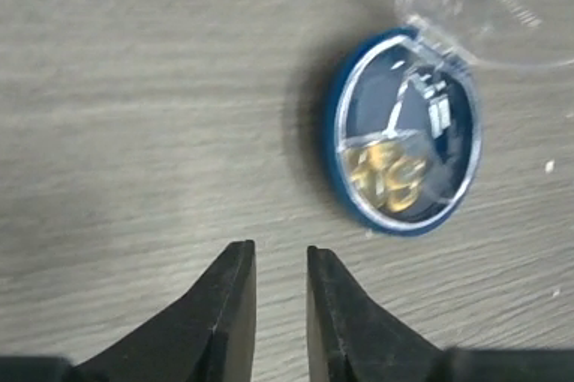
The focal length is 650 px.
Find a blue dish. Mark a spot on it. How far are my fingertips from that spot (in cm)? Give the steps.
Where the fingertips would meet: pixel (274, 258), depth ≈ 14.9 cm
Blue dish: pixel (402, 93), depth ≈ 23.3 cm
Ahead = object depth − fingertip depth = 23.3 − 14.9 = 8.4 cm
Right of the fingertips ≈ 4.4 cm
Down from the fingertips ≈ -4.9 cm
Total distance = √(ahead² + right² + down²) = √(8.4² + 4.4² + (-4.9)²) = 10.7 cm
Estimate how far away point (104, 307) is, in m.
0.19
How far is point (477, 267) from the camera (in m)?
0.28
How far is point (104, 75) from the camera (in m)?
0.18
